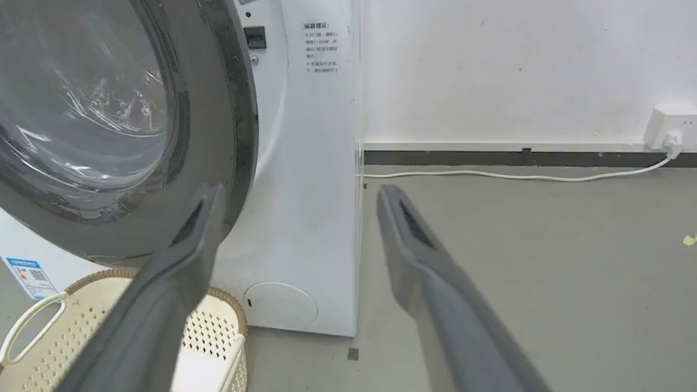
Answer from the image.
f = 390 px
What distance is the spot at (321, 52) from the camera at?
Close to 13.7 inches.
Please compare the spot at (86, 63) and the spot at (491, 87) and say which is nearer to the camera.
The spot at (86, 63) is closer to the camera.
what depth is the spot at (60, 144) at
Maybe 18.0 inches.
